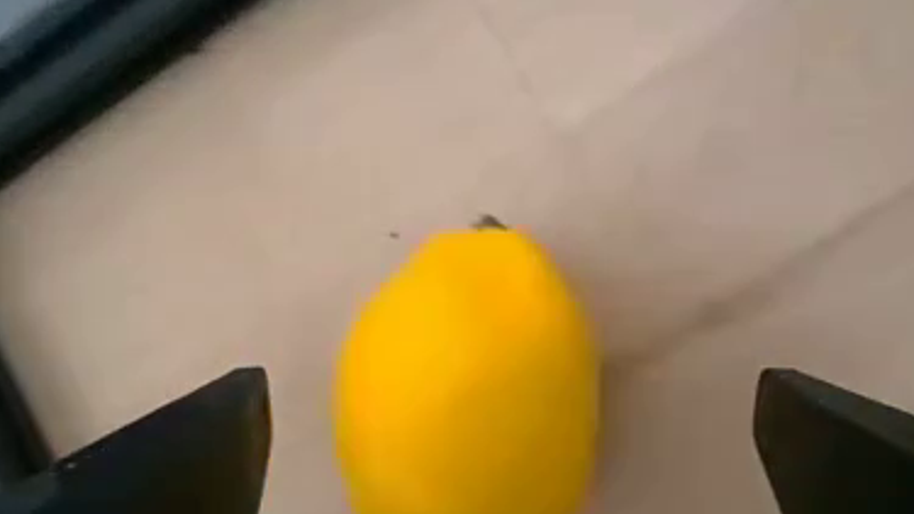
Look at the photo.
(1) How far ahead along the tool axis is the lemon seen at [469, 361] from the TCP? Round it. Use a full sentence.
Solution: For the fingertips to be even with the lemon seen at [469, 361], the arm must advance 2cm.
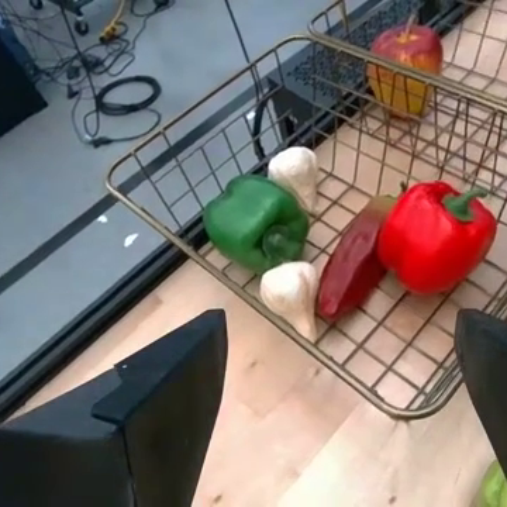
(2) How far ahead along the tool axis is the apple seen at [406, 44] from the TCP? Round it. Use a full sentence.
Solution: For the fingertips to be even with the apple seen at [406, 44], the arm must advance 38cm.
